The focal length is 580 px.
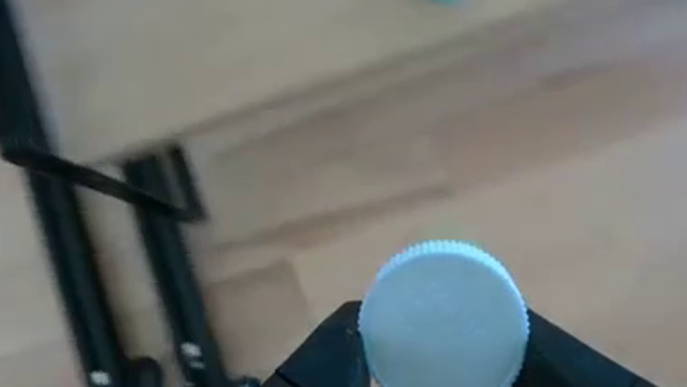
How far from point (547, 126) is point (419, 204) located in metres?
0.090

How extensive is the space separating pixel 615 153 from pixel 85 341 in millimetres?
317

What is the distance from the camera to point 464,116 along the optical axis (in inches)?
13.56

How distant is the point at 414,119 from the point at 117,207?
173 mm

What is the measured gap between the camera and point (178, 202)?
1.086 feet

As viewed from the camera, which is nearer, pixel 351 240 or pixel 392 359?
pixel 392 359

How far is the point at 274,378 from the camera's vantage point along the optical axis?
74 mm

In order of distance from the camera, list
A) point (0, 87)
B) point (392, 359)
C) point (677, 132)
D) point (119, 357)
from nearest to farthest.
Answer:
point (392, 359) < point (0, 87) < point (119, 357) < point (677, 132)

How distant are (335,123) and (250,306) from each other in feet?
0.381

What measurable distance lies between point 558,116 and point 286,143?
0.530 ft

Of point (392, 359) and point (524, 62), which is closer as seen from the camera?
point (392, 359)

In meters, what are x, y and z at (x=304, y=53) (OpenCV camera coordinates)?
(-0.012, -0.046, 0.199)

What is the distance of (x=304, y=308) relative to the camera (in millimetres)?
331

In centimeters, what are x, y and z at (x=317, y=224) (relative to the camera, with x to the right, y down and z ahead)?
(-1.5, 1.8, 33.7)

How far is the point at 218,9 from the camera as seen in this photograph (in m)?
0.200

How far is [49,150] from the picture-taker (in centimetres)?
19.7

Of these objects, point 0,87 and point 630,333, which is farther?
point 630,333

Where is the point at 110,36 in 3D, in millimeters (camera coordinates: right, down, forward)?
(-76, -51, 200)

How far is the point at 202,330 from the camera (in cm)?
31.5

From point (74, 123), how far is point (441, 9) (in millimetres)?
128

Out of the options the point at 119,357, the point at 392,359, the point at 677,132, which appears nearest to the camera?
the point at 392,359

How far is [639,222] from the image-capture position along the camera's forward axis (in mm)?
336

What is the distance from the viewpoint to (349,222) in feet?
1.106
